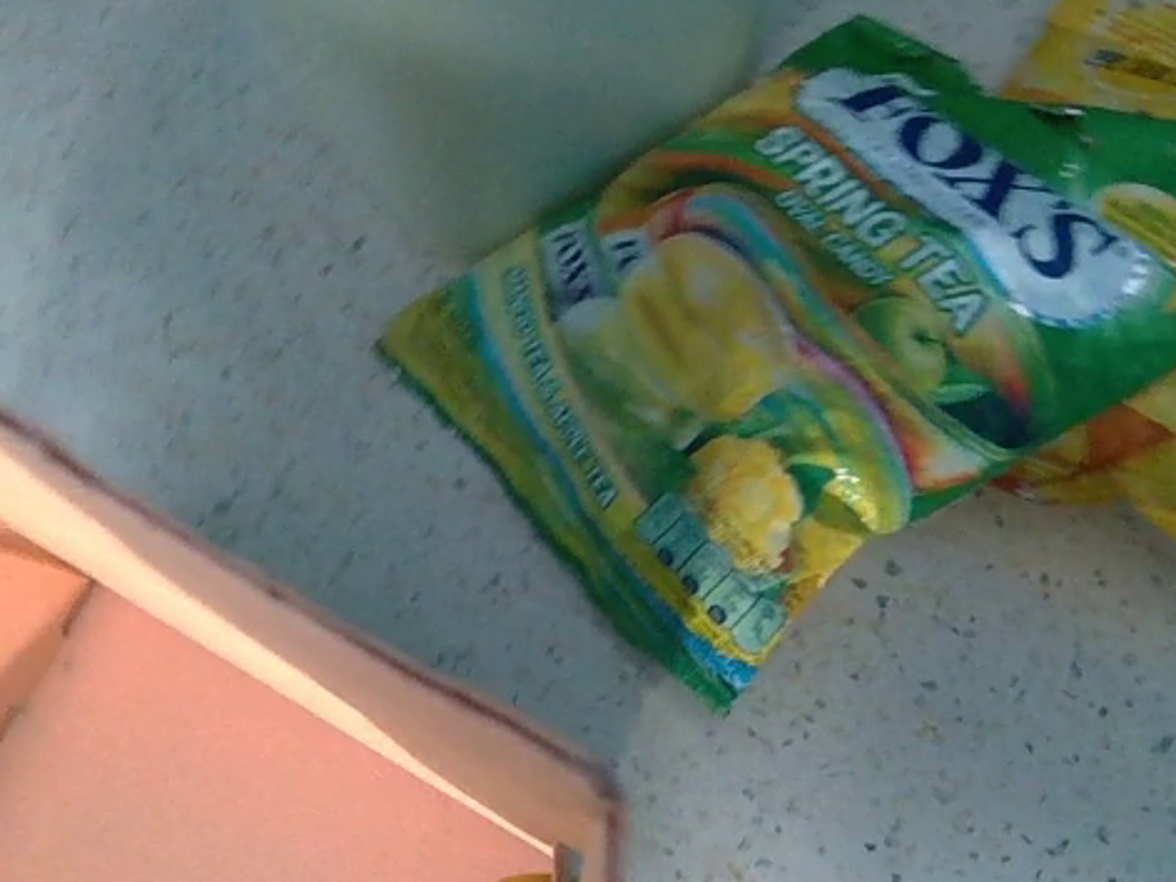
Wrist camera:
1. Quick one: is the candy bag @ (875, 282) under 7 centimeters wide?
Nope
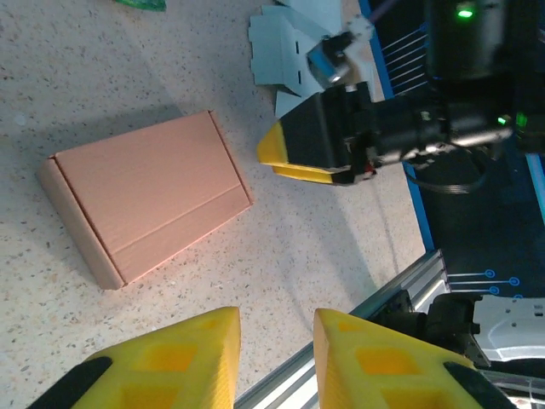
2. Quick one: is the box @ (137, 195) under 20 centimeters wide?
Yep
